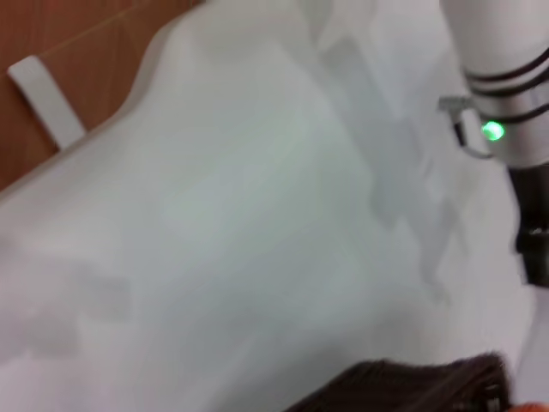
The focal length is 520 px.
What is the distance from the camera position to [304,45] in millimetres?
351

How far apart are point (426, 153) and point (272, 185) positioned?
210 millimetres

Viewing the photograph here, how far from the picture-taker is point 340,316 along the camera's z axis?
1.262ft

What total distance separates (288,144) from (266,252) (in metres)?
0.072

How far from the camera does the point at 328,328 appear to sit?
1.225ft

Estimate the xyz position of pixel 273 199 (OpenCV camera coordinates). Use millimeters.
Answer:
(-5, -5, 329)

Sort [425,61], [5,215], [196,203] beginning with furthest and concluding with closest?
1. [425,61]
2. [196,203]
3. [5,215]

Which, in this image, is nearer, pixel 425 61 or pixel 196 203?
pixel 196 203

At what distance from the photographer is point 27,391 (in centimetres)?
22.0

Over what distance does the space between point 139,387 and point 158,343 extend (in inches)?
0.87

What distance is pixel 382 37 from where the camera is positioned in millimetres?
424

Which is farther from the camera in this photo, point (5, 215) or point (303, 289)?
point (303, 289)

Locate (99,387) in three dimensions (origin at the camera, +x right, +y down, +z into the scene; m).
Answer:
(-0.084, 0.084, 0.244)

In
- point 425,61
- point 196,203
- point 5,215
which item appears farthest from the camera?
point 425,61

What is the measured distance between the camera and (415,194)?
46.9 cm

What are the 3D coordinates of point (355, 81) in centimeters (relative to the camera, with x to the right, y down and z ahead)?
(5.7, -9.5, 39.5)

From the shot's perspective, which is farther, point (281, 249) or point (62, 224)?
point (281, 249)

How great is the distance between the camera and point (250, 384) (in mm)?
316

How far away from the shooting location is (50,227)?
8.87 inches

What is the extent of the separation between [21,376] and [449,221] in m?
0.416

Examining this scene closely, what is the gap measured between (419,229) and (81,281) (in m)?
0.320

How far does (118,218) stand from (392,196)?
255 millimetres

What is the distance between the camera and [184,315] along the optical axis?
0.279m
